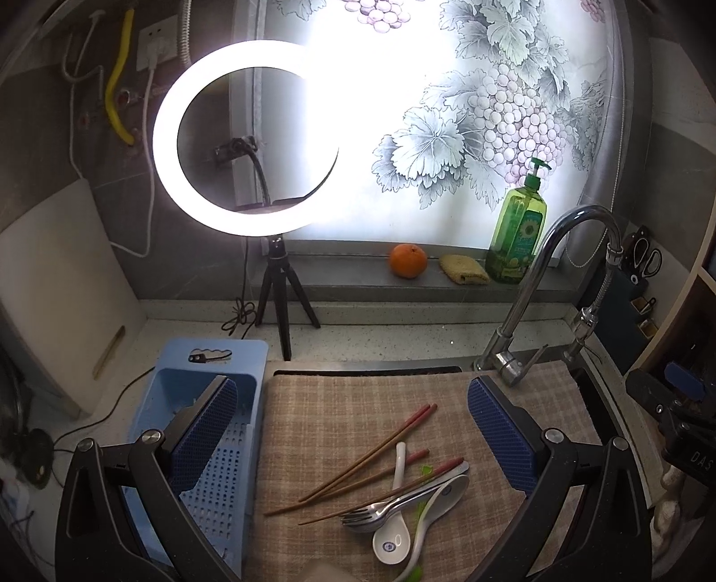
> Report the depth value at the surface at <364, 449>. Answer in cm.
Approx. 31.1 cm.
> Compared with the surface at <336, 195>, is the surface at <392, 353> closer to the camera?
No.
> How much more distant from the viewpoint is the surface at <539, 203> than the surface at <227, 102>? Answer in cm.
Approx. 13.6 cm.
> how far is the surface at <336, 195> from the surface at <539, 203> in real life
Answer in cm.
Approx. 40.1 cm.
